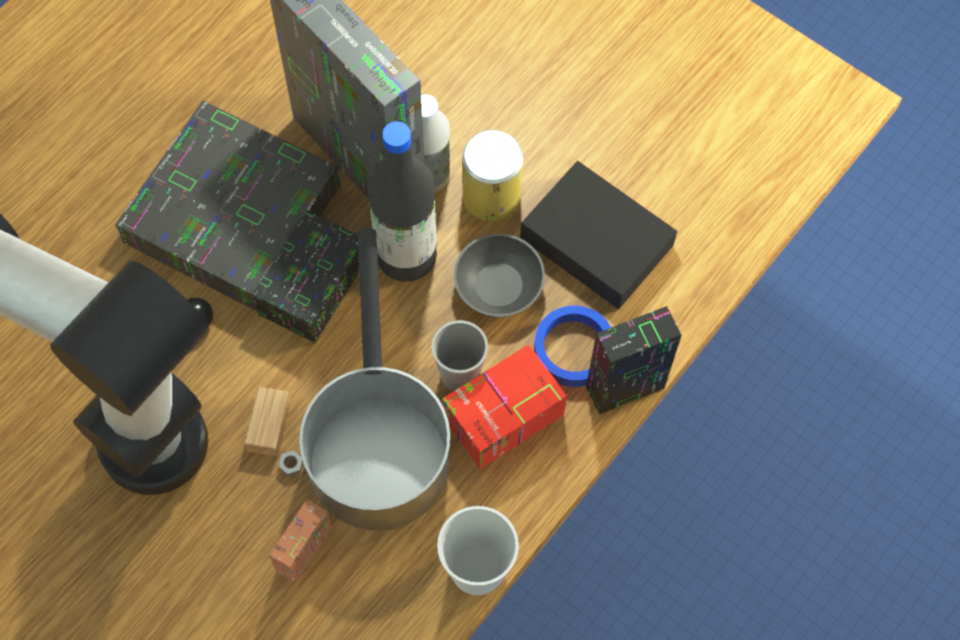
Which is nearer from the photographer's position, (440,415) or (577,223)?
(440,415)

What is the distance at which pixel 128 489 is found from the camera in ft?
6.068

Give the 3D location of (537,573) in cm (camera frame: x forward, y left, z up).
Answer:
(268.3, -9.8, -43.0)

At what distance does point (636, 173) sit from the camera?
6.660ft

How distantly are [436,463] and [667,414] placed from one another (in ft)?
3.289

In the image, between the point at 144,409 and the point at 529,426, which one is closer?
the point at 144,409

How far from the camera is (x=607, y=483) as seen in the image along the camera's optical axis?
2747 millimetres

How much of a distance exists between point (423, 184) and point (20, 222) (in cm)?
55.7

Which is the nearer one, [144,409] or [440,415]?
[144,409]

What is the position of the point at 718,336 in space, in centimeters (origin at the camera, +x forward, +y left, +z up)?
(285.7, -43.1, -3.0)

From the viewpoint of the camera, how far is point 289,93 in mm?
1997

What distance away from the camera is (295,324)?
75.11 inches

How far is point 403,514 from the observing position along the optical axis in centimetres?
179.8

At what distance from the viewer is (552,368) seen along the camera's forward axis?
1898mm

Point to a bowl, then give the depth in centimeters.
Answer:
(499, 275), 196.8 centimeters

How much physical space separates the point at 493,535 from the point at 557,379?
21.8 centimetres

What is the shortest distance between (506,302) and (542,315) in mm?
47

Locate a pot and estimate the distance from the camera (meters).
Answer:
[375, 430], 1.887 meters

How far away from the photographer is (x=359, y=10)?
83.64 inches
